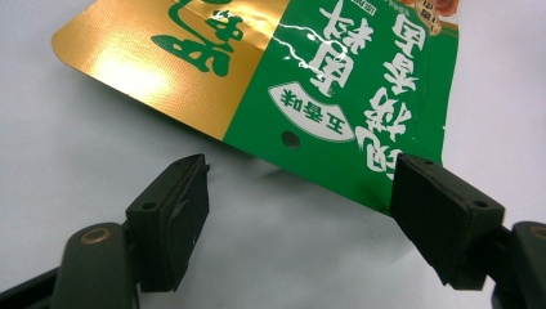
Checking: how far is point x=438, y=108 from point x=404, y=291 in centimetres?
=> About 9.7 cm apart.
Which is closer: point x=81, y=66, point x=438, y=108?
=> Point x=81, y=66 is in front.
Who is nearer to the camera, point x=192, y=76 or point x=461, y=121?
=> I'd say point x=192, y=76.
